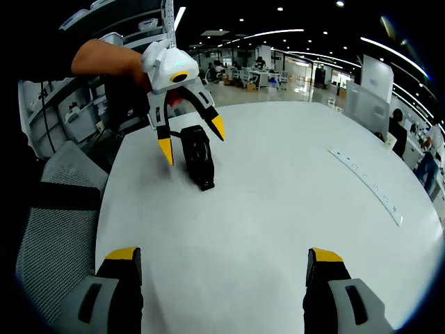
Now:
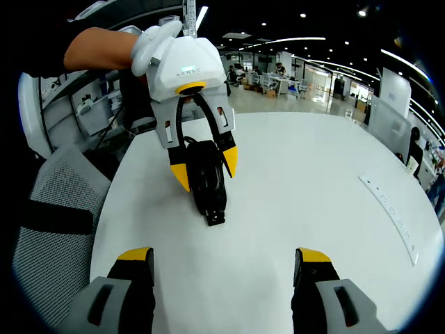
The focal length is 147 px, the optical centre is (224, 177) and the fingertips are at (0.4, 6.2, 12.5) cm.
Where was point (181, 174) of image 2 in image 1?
[168, 148]
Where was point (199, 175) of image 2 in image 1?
[192, 146]
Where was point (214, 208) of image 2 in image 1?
[205, 177]
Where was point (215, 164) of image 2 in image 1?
[203, 141]
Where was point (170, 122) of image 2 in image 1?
[159, 108]
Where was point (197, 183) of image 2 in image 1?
[190, 154]
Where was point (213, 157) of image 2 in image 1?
[201, 136]
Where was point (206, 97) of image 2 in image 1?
[189, 86]
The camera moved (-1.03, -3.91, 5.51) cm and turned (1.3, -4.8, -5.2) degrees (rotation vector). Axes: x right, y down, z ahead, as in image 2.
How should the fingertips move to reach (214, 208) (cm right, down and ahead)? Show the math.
Match in image 1: (205, 177)
Lens distortion: small
Without the rotation = (205, 177) rotated by (-1.3, 4.8, 5.2) degrees = (217, 179)
Parallax in y = 179 − 208 = -29 px
Pixels from centre = 179 − 177 = 2 px
Depth = (focal length × move down − pixels from centre × move ahead) / parallax = (147 × (-3.91) − 2 × 5.51) / (-29) = (-574.77 − 11.02) / (-29) = -585.79 / (-29) = 20.2 cm
Right of the camera ≈ -1.5 cm
Down from the camera ≈ 4.4 cm
Offset = (right, down, depth) − fingertips = (-1.5, 4.4, 20.2) − (0.4, 6.2, 12.5) = (-1.9, -1.8, 7.7) cm
Between the fingers? no
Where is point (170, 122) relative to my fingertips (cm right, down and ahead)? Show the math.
Match in image 1: (159, 108)
Lens distortion: too large to triangulate
Estimated depth ≈ 15.7 cm
Right of the camera ≈ -6.4 cm
Down from the camera ≈ -6.5 cm
Offset = (right, down, depth) − fingertips = (-6.4, -6.5, 15.7) − (0.4, 6.2, 12.5) = (-6.8, -12.7, 3.2) cm
Between the fingers? no
